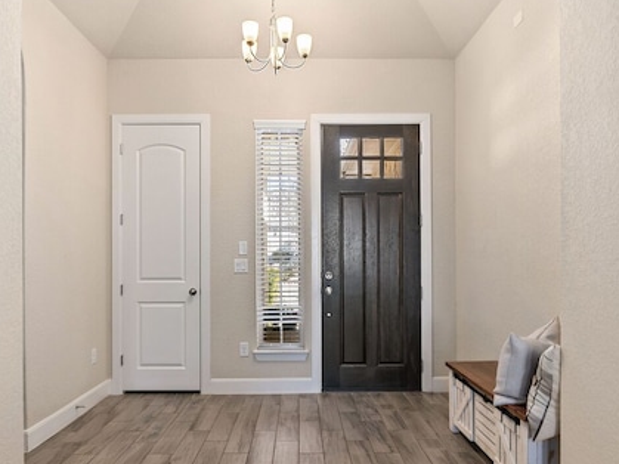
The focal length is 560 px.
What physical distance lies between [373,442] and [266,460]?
2.36ft

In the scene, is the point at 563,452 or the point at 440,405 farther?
the point at 440,405

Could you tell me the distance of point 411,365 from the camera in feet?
15.9

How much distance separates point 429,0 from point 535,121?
164 cm

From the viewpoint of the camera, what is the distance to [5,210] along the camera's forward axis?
7.11ft

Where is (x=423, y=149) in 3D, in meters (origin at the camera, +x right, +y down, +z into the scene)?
(0.99, -0.71, 4.93)

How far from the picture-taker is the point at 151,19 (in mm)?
4579

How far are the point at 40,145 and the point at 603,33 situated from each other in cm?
325

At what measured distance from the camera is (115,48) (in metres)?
4.83

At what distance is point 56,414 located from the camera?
3.75m

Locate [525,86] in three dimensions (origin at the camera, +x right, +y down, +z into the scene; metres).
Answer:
(1.31, -0.88, 3.46)

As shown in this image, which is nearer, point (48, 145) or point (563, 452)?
point (563, 452)

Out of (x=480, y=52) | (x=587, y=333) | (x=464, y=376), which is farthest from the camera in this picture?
(x=480, y=52)

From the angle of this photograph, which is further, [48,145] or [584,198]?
[48,145]

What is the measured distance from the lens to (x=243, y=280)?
15.9 ft

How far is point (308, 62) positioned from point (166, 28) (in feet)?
3.98

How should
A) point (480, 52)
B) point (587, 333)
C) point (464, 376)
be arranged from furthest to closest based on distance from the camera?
1. point (480, 52)
2. point (464, 376)
3. point (587, 333)

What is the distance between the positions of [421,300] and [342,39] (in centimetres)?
232

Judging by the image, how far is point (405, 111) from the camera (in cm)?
498

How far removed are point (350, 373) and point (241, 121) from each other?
2.40 m

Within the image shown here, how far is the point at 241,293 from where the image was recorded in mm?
4841

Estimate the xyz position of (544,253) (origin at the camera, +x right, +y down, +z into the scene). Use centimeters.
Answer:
(131, 12, 313)

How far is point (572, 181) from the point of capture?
2.22m
